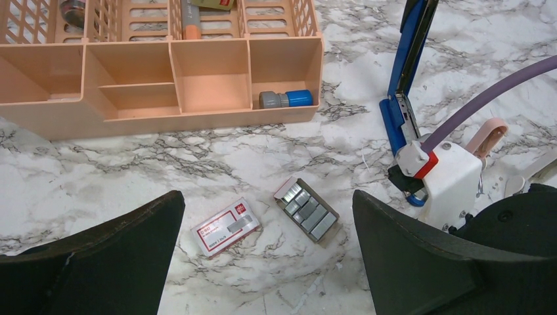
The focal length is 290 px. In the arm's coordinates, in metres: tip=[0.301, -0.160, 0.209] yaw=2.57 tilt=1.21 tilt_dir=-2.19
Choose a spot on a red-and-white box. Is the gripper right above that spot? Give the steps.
Red-and-white box: at (232, 223)
Where the gripper would land: (251, 229)
Offset right in the picture ~ -0.021 m
Offset up in the picture ~ 0.007 m
Picture right, in the arm's axes = (cos(yaw), sin(yaw)) = (cos(2.57), sin(2.57)) = (-0.841, 0.541)
Picture up, in the arm's axes = (-sin(yaw), cos(yaw)) = (-0.541, -0.841)
Move = offset right * picture right + offset up * picture up = -0.021 * (-0.841, 0.541) + 0.007 * (-0.541, -0.841) = (0.014, -0.017) m
New position = tip + move = (0.301, -0.160) + (0.014, -0.017) = (0.315, -0.177) m
Length of the move = sqrt(0.014**2 + (-0.017)**2) = 0.022 m
Lined up (within 0.02 m)? 0.022 >= 0.02, so no
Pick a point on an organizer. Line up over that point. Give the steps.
Organizer: at (115, 79)
Where the gripper would land: (251, 229)
Offset right in the picture ~ -0.165 m
Offset up in the picture ~ 0.168 m
Picture right, in the arm's axes = (cos(yaw), sin(yaw)) = (cos(2.57), sin(2.57)) = (-0.841, 0.541)
Picture up, in the arm's axes = (-sin(yaw), cos(yaw)) = (-0.541, -0.841)
Move = offset right * picture right + offset up * picture up = -0.165 * (-0.841, 0.541) + 0.168 * (-0.541, -0.841) = (0.048, -0.231) m
New position = tip + move = (0.301, -0.160) + (0.048, -0.231) = (0.349, -0.391) m
Length of the move = sqrt(0.048**2 + (-0.231)**2) = 0.236 m
Lined up before moving (within 0.02 m)? 0.236 >= 0.02, so no
